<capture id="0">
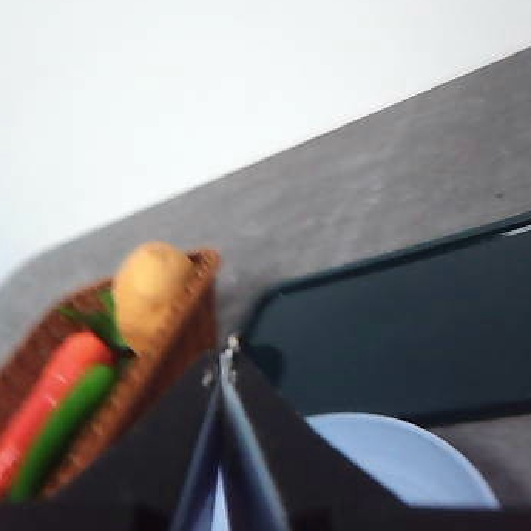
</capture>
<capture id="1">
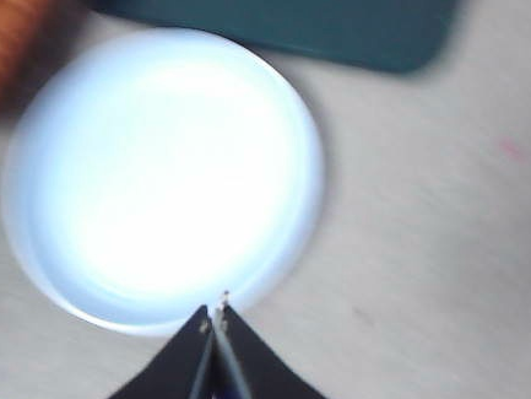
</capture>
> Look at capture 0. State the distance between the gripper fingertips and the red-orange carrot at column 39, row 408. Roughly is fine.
42 cm
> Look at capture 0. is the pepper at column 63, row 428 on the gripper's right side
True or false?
false
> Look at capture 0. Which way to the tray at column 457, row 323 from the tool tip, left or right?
right
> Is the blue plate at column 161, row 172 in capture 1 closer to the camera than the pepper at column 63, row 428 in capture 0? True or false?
true
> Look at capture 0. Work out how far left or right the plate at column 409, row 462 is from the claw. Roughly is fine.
right: 8 cm
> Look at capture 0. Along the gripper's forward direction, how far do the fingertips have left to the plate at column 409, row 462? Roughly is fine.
15 cm
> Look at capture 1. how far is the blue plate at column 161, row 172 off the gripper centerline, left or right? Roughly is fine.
left: 4 cm
